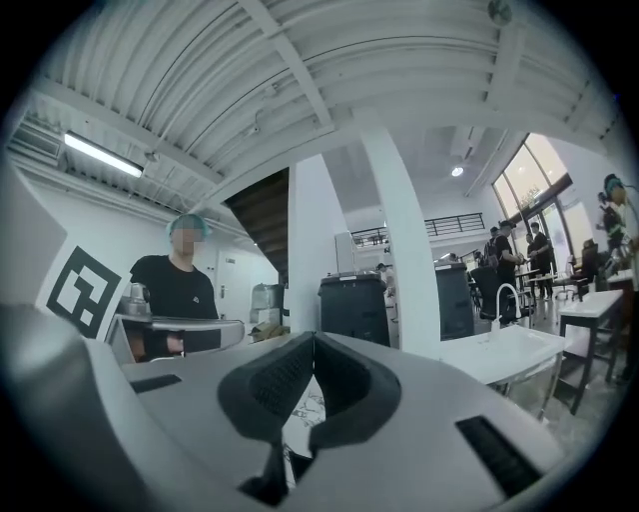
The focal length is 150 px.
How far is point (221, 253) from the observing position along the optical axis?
3.258m

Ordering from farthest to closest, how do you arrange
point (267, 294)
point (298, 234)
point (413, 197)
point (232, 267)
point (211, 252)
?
point (232, 267)
point (211, 252)
point (267, 294)
point (298, 234)
point (413, 197)

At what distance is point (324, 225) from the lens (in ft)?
6.985

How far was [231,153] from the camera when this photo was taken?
1472 millimetres

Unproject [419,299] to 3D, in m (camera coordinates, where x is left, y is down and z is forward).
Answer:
(-0.542, 0.214, 0.675)

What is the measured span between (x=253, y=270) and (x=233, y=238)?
3.453 ft

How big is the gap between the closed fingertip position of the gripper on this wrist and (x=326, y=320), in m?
1.167

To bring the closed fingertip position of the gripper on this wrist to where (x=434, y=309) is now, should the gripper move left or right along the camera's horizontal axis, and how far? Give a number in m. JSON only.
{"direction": "right", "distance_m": 0.619}

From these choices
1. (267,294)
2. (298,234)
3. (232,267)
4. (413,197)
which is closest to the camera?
(413,197)

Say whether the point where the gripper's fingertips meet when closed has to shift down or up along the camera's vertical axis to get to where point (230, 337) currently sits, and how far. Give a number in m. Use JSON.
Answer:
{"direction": "down", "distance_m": 0.027}

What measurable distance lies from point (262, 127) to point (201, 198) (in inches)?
65.72

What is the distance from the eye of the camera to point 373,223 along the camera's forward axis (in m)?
5.800

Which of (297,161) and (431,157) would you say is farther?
(431,157)

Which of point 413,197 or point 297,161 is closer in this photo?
point 413,197

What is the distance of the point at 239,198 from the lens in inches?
82.54

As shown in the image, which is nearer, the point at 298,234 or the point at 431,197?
the point at 298,234

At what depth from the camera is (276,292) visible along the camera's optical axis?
229.1 cm

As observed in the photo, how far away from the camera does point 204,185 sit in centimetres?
187.9

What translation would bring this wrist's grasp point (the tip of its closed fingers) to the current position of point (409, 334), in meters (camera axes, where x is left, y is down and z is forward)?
(-0.501, 0.346, 0.555)

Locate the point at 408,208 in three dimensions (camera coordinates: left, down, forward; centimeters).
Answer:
(-54.4, -28.9, 77.1)

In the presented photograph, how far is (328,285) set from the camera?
122.7 centimetres

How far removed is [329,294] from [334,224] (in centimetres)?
176.7

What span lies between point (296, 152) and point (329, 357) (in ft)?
5.724

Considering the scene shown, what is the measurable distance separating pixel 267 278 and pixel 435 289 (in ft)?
12.675

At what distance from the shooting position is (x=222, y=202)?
205.5cm

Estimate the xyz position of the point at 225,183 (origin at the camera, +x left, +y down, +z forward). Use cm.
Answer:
(117.9, -97.7, 168.5)

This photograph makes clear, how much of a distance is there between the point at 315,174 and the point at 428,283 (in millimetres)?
2055
